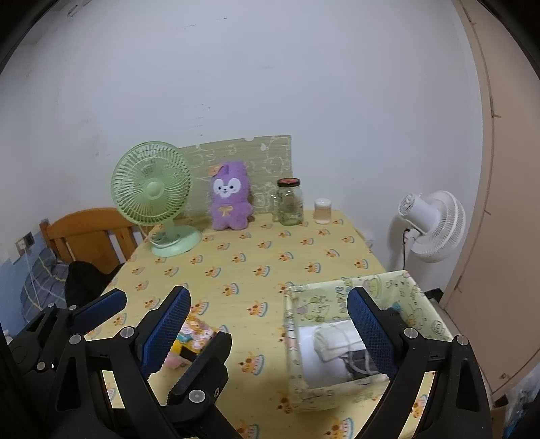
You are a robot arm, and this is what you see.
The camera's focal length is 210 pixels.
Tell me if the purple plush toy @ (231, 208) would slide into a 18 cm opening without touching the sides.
Yes
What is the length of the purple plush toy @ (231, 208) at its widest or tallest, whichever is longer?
22.5 cm
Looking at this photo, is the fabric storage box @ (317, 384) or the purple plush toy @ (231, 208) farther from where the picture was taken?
The purple plush toy
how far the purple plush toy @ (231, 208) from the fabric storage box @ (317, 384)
53.9 cm
